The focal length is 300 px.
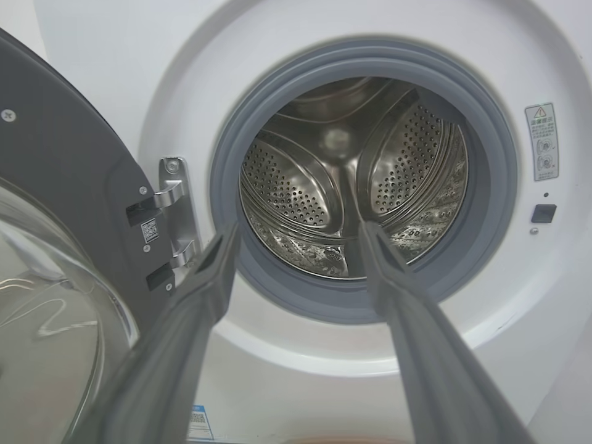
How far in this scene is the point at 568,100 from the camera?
27.3 centimetres

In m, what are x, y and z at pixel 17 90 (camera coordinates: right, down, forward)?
(-0.178, -0.084, 0.189)

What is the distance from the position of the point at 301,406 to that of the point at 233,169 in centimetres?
39.3

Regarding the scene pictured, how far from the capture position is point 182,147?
1.086 ft

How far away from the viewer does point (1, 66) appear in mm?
179

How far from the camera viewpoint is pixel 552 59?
257 mm

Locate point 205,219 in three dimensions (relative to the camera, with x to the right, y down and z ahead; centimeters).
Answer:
(-10.9, -0.3, 37.0)

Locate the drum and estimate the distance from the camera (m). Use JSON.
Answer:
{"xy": [344, 185], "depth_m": 0.750}

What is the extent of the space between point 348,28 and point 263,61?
0.08 metres

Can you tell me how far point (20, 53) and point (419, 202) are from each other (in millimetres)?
735

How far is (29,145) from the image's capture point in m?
0.20

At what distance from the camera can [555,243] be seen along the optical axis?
13.47 inches

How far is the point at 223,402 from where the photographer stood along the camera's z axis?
0.50 meters

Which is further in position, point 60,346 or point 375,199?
point 375,199

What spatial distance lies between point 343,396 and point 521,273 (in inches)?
12.21

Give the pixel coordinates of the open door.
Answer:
(5, 247)

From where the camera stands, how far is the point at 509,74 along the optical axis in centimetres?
27.0

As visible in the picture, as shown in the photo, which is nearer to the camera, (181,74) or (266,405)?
(181,74)

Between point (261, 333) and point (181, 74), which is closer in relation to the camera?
point (181, 74)
